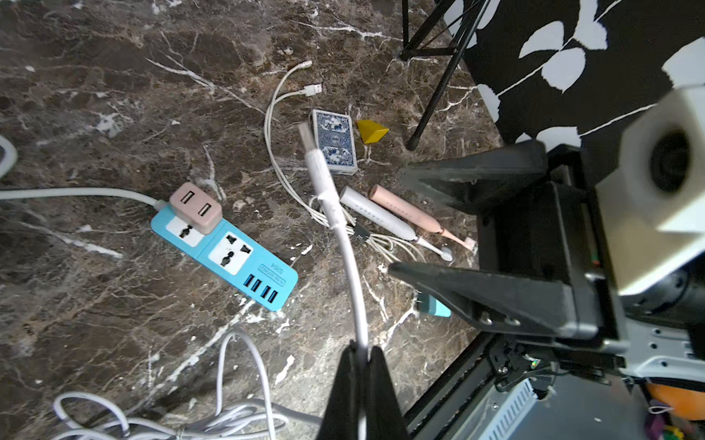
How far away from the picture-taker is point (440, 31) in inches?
24.93

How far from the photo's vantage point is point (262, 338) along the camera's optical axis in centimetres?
32.1

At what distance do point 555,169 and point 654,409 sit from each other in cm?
87.9

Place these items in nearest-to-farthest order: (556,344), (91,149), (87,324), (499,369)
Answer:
1. (556,344)
2. (87,324)
3. (91,149)
4. (499,369)

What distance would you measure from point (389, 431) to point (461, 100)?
66.7 cm

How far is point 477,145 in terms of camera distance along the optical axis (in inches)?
23.32

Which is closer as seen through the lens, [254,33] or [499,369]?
[254,33]

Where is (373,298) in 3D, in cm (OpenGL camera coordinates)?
(3.1, -10.5, -39.5)

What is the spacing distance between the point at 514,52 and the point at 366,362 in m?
0.791

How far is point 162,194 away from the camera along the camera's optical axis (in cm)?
30.9

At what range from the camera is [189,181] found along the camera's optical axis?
32.4 cm

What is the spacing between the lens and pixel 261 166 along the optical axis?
367mm

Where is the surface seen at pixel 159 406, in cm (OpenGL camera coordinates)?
(-18.6, -16.8, -26.9)

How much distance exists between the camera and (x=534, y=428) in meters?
0.467

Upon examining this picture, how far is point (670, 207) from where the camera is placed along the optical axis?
87 millimetres

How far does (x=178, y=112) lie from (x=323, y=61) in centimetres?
24.5

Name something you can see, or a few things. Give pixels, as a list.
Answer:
- white USB cable (331, 207)

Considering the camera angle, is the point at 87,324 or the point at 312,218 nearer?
the point at 87,324
